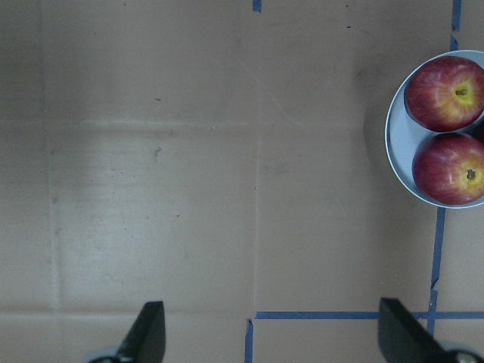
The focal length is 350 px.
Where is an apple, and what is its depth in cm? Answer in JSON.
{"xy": [444, 91], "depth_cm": 35.1}
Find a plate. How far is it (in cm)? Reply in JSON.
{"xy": [404, 134], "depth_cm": 41.7}
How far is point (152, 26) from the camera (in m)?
0.402
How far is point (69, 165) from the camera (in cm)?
41.9
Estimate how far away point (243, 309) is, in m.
0.446
